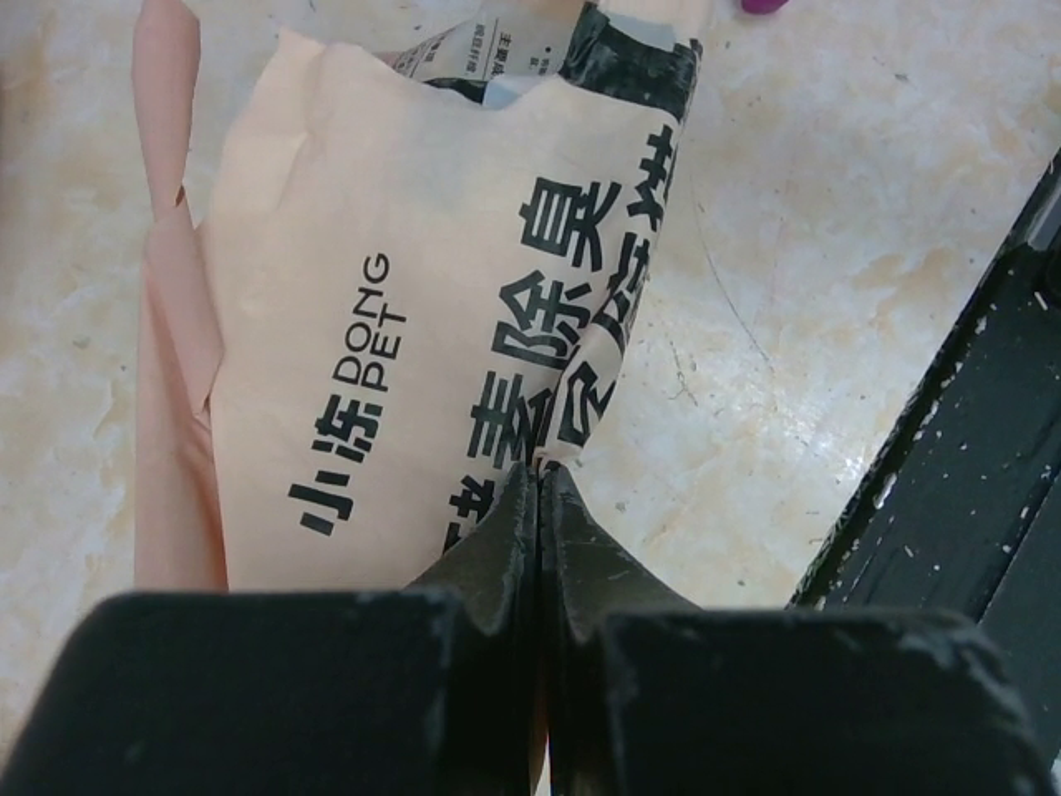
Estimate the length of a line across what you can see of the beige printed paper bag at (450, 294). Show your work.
True size ≈ 11.6 cm
Edge pixels: (145, 287), (638, 299)
Apparent size = √((638 − 145)² + (299 − 287)²) = 493 px
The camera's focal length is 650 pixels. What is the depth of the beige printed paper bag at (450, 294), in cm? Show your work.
Distance = focal length × true size ÷ apparent size = 650 × 11.6 ÷ 493 = 15.3 cm
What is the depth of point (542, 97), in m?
0.164
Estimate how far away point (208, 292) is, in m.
0.149
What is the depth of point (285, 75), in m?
0.163
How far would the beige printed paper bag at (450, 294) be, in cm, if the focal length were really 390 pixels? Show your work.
Distance = focal length × true size ÷ apparent size = 390 × 11.6 ÷ 493 = 9.2 cm
